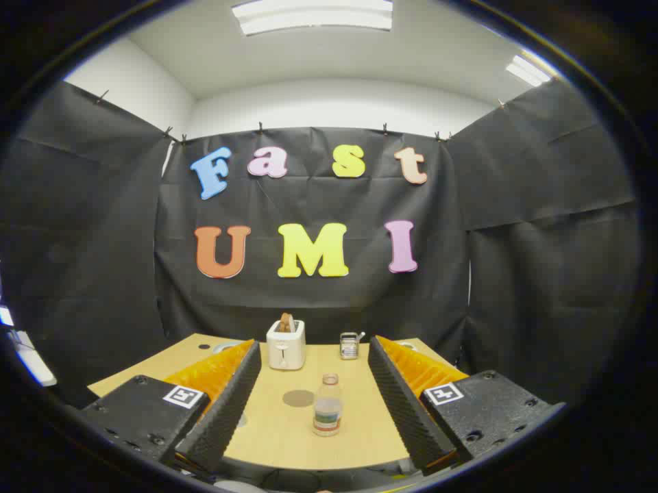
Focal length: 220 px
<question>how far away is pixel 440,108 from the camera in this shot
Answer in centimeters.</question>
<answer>138.0 cm</answer>
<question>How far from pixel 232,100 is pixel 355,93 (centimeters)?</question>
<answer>102.5 cm</answer>
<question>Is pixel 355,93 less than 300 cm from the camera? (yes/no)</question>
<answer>Yes</answer>
